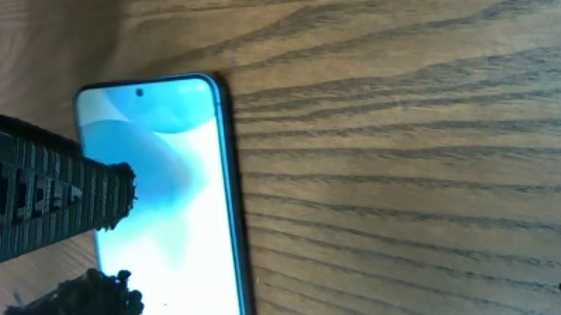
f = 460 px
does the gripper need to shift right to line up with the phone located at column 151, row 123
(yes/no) No.
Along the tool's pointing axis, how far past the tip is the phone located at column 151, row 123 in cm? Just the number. 9.9
